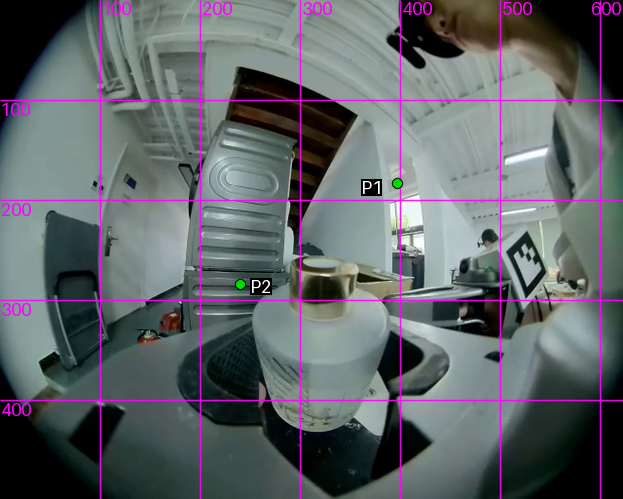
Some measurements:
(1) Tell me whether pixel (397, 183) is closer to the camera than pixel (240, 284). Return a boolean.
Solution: false
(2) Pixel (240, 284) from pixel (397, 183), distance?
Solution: 5.83 m
